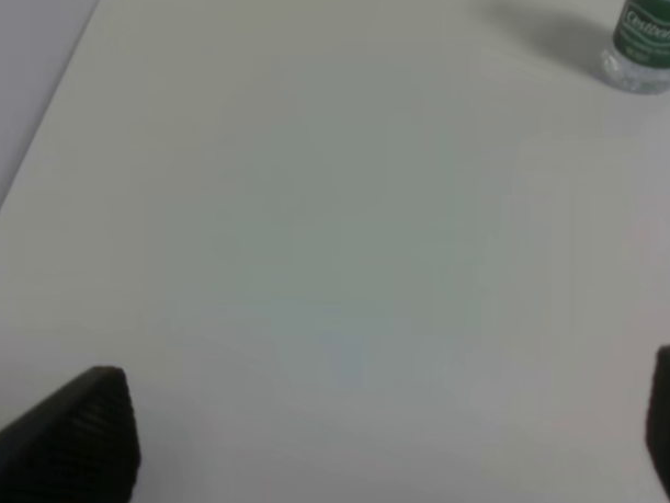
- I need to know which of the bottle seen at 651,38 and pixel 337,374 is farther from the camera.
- The bottle seen at 651,38
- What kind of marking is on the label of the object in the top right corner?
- White lettering
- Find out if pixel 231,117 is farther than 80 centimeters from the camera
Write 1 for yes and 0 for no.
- 0
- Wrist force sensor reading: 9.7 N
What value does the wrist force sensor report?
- 9.7 N
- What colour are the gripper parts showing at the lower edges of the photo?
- The gripper parts are black.
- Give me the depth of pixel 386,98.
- Approx. 48.5 centimeters
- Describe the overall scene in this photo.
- A robot gripper's view looks over a pale, mostly empty surface. Part of a clear container with a green label stands in the top right corner, and dark gripper tips show at the lower left and right edges.
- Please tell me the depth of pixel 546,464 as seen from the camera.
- Approx. 31.4 centimeters
